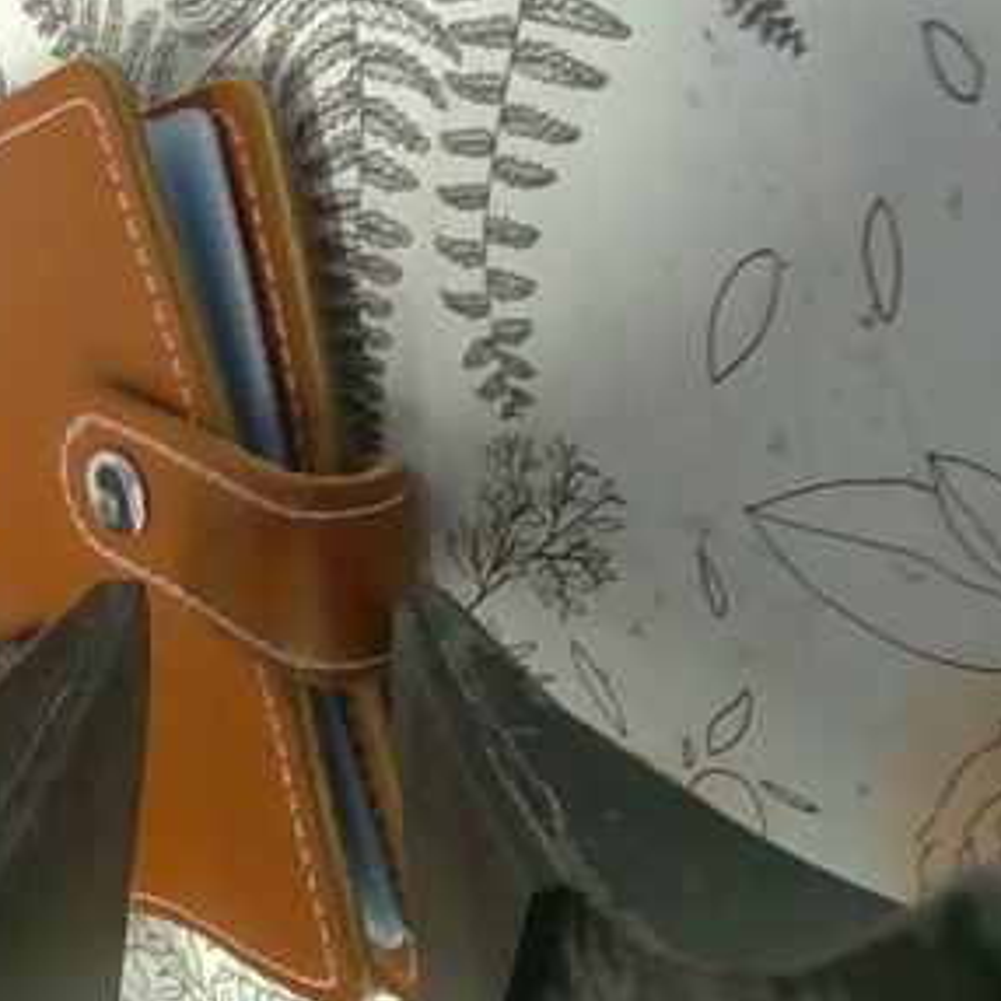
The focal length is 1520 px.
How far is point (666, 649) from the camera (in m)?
0.138
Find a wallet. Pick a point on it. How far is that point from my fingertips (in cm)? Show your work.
Where the fingertips would meet: pixel (268, 621), depth ≈ 14.9 cm
Wallet: pixel (92, 222), depth ≈ 16.3 cm
Forward = object depth - fingertip depth = 16.3 - 14.9 = 1.4 cm
Right of the fingertips ≈ -1.9 cm
Down from the fingertips ≈ -4.1 cm
Straight-line distance = sqrt(forward^2 + right^2 + down^2) = sqrt(1.4^2 + (-1.9)^2 + (-4.1)^2) = 4.7 cm
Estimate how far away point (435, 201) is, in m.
0.147
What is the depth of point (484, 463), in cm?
15.1
